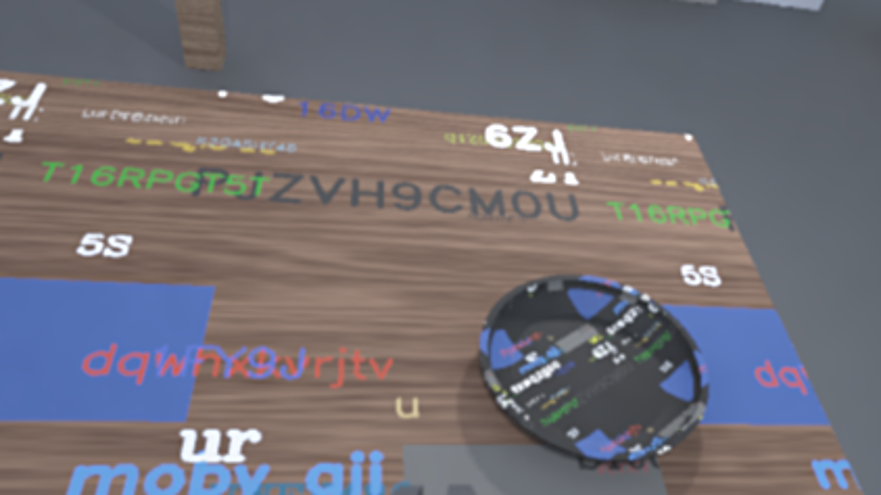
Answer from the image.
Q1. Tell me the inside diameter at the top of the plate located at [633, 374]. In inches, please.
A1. ~5.1 inches

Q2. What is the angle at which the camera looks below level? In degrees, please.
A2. ~42 deg

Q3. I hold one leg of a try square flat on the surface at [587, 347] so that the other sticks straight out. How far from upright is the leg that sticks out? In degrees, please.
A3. ~0 deg

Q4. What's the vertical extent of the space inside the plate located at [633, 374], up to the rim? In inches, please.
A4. ~0.6 inches

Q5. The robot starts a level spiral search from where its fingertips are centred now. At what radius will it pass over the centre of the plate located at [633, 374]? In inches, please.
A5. ~9.1 inches

